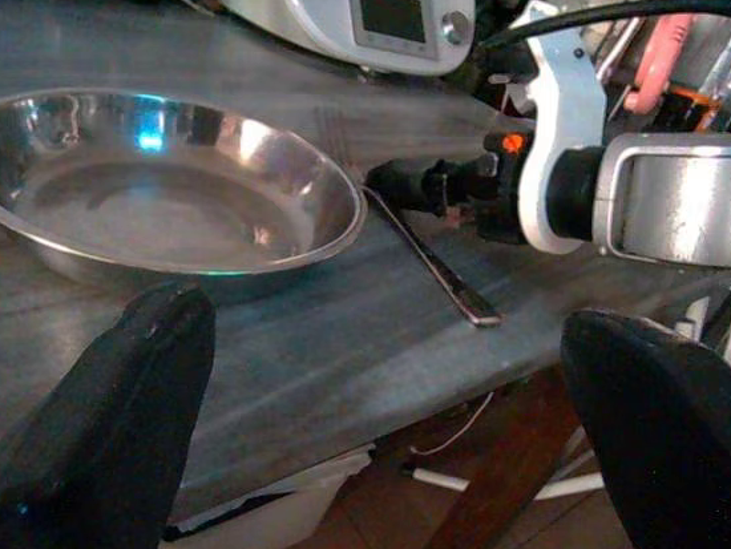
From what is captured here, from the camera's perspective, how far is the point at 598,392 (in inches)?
3.53

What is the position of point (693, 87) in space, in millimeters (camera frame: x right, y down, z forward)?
(515, -295, 866)

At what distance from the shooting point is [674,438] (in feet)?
0.23

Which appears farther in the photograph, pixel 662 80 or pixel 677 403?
pixel 662 80

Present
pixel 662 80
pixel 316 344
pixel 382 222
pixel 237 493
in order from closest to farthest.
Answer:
pixel 237 493
pixel 316 344
pixel 382 222
pixel 662 80

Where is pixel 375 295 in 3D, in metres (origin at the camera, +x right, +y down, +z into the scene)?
(0.004, 0.010, 0.241)

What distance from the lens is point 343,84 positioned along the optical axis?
0.54 metres

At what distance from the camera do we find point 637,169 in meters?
0.22

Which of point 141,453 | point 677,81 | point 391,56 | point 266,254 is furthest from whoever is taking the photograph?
point 677,81

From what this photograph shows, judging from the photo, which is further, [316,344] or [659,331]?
[316,344]

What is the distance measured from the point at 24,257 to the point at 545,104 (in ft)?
0.75

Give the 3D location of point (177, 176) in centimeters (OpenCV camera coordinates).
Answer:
(-9.2, -4.8, 26.2)

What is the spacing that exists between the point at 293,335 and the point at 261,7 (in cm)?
49.5

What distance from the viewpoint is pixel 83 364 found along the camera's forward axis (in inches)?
2.73

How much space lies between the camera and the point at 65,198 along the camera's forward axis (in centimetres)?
21.7

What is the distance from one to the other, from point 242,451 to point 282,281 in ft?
0.22

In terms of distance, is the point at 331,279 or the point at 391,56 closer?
the point at 331,279

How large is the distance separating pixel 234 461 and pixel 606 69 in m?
0.80

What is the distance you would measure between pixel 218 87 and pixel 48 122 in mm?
211

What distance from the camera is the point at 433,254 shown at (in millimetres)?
283

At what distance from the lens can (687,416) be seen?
69 millimetres

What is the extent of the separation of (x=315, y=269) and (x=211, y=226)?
5.1cm

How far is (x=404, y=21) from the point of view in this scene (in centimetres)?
60.6
